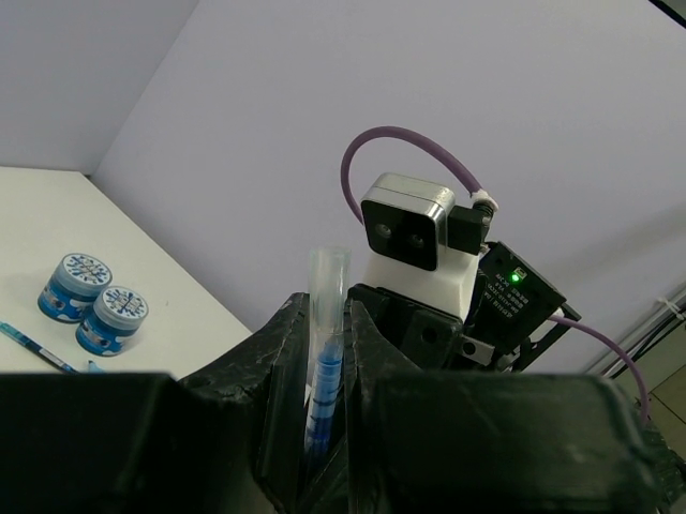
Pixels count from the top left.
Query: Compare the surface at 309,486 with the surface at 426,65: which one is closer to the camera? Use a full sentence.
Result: Out of the surface at 309,486 and the surface at 426,65, closest to the camera is the surface at 309,486.
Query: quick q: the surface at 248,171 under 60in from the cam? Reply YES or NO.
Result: YES
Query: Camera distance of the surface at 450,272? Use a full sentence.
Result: The surface at 450,272 appears at a camera distance of 8.4in.
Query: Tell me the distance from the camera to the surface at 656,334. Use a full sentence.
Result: The surface at 656,334 appears at a camera distance of 27.1in.
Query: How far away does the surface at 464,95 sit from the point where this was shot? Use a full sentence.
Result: The surface at 464,95 appears at a camera distance of 28.4in.
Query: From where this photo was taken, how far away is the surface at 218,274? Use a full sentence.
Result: From where the picture was taken, the surface at 218,274 is about 34.5in away.
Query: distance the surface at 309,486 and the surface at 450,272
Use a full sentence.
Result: The direct distance between the surface at 309,486 and the surface at 450,272 works out to 4.7in.
